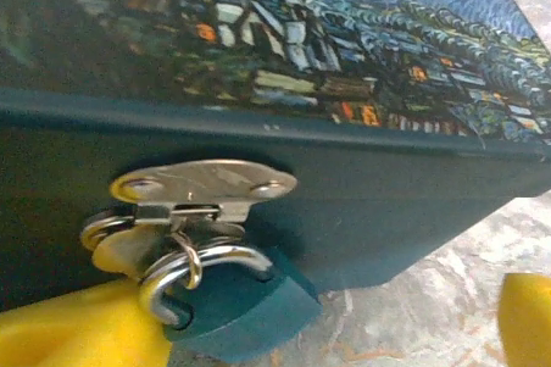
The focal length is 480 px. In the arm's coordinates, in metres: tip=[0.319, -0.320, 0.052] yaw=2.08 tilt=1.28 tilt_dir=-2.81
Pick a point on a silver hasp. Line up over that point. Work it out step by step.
Silver hasp: at (204, 188)
Spot straight below the gripper: (264, 353)
Error right in the image ≈ -0.034 m
Error up in the image ≈ -0.004 m
Image right, in the arm's axes = (cos(yaw), sin(yaw)) = (cos(2.08), sin(2.08)) = (-0.487, 0.873)
Image up, in the arm's axes = (-sin(yaw), cos(yaw)) = (-0.873, -0.487)
Move = error right × image right + error up × image up = -0.034 × (-0.487, 0.873) + (-0.004) × (-0.873, -0.487) = (0.020, -0.028) m
Goal = tip + move = (0.319, -0.320) + (0.020, -0.028) = (0.339, -0.348) m
Length of the move = √(0.020² + (-0.028)²) = 0.034 m
Lined up already (within 0.02 m)? 0.034 ≥ 0.02, so no
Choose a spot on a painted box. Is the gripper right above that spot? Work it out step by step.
Painted box: at (300, 10)
Spot straight below the gripper: (264, 353)
Error right in the image ≈ -0.029 m, ignoring height (the point only appears right of the landing spot because of the viewpoint)
Error up in the image ≈ 0.023 m
Image right, in the arm's axes = (cos(yaw), sin(yaw)) = (cos(2.08), sin(2.08)) = (-0.487, 0.873)
Image up, in the arm's axes = (-sin(yaw), cos(yaw)) = (-0.873, -0.487)
Move = error right × image right + error up × image up = -0.029 × (-0.487, 0.873) + 0.023 × (-0.873, -0.487) = (-0.006, -0.037) m
Goal = tip + move = (0.319, -0.320) + (-0.006, -0.037) = (0.313, -0.357) m
Length of the move = √((-0.006)² + (-0.037)²) = 0.037 m
Lined up (within 0.02 m)? 0.037 ≥ 0.02, so no
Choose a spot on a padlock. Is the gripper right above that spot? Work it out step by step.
Padlock: at (239, 309)
Spot straight below the gripper: (264, 353)
Error right in the image ≈ -0.020 m
Error up in the image ≈ -0.006 m, ignoring height (the point only appears above the landing spot because of the viewpoint)
Image right, in the arm's axes = (cos(yaw), sin(yaw)) = (cos(2.08), sin(2.08)) = (-0.487, 0.873)
Image up, in the arm's axes = (-sin(yaw), cos(yaw)) = (-0.873, -0.487)
Move = error right × image right + error up × image up = -0.020 × (-0.487, 0.873) + (-0.006) × (-0.873, -0.487) = (0.015, -0.015) m
Goal = tip + move = (0.319, -0.320) + (0.015, -0.015) = (0.334, -0.335) m
Length of the move = √(0.015² + (-0.015)²) = 0.021 m
Lined up (within 0.02 m)? 0.021 ≥ 0.02, so no
